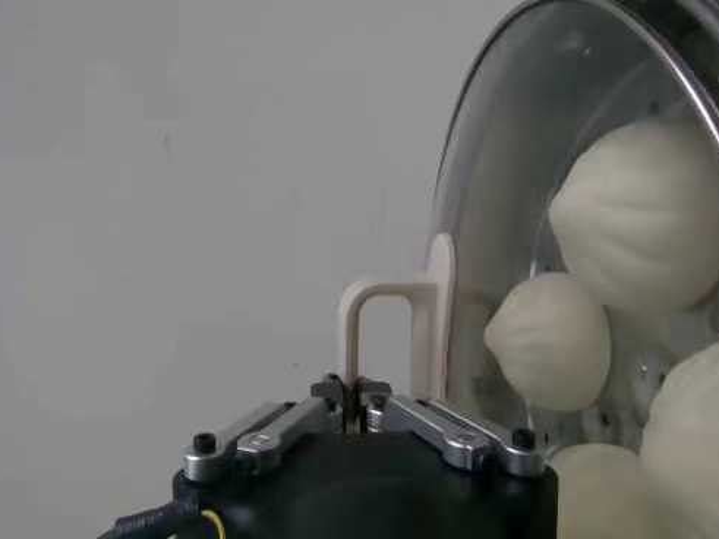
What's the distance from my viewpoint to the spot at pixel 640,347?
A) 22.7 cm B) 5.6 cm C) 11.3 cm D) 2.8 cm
A
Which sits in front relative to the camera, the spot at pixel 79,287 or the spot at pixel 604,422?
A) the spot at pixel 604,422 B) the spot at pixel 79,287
A
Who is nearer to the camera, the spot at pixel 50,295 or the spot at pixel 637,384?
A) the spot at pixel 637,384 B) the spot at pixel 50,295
A
